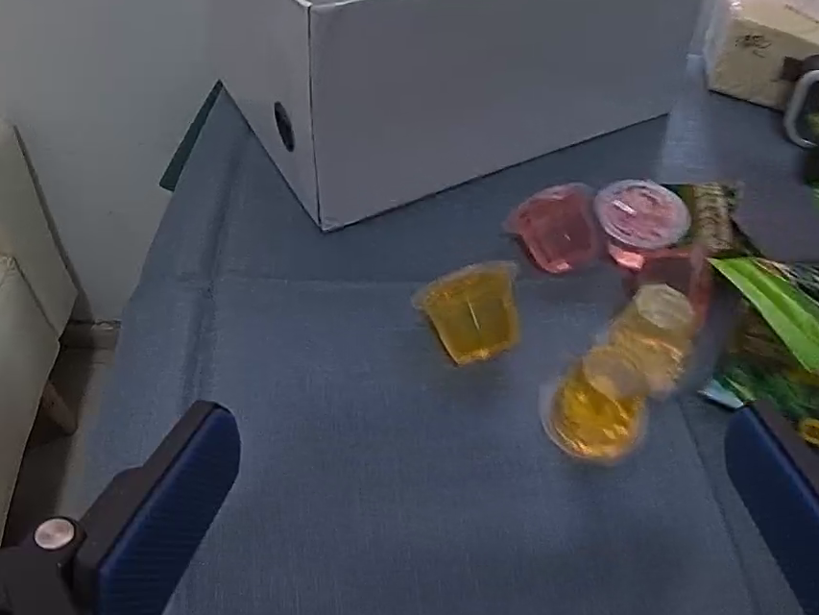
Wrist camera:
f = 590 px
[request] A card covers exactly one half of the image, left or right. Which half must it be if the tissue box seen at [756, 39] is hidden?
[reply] Right.
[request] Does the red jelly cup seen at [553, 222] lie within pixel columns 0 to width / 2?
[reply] No.
